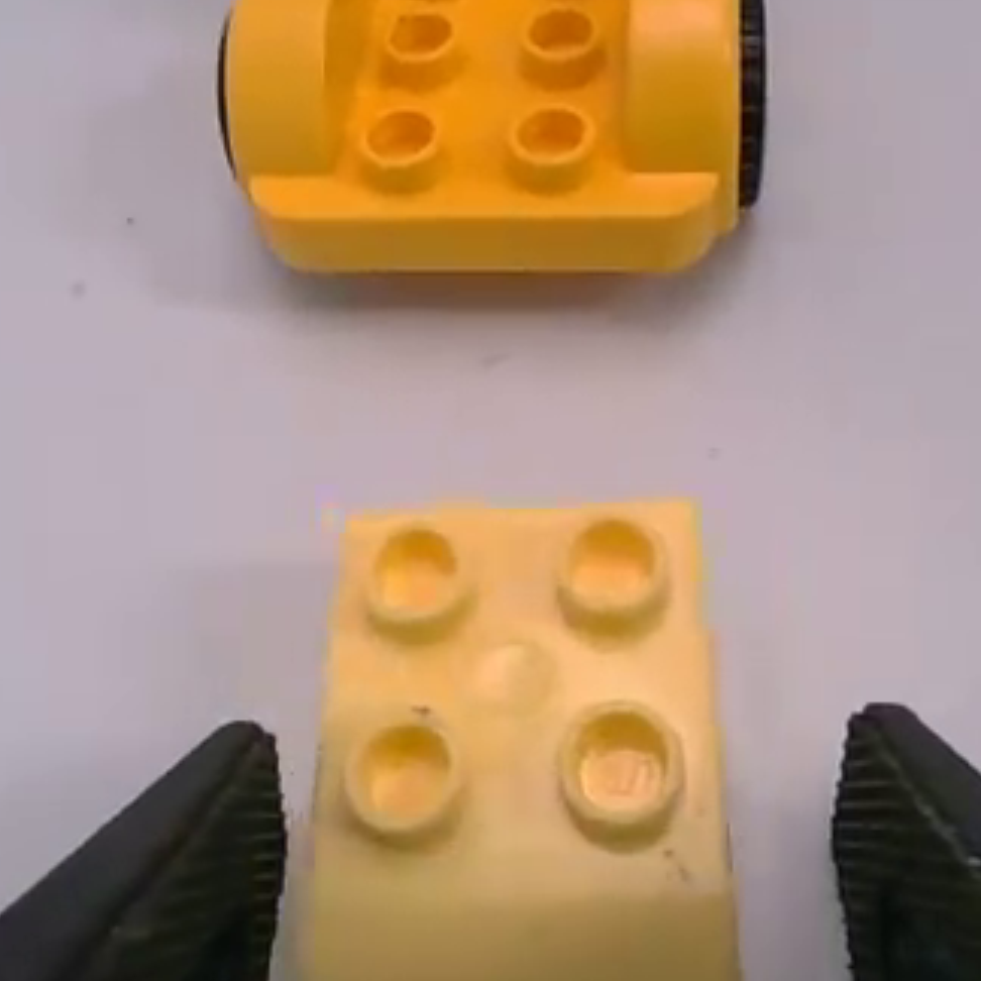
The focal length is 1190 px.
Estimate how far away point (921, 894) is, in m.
0.075
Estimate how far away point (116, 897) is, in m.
0.064
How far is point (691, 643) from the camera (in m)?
0.095
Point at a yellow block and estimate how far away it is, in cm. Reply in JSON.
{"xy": [449, 98], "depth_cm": 13.4}
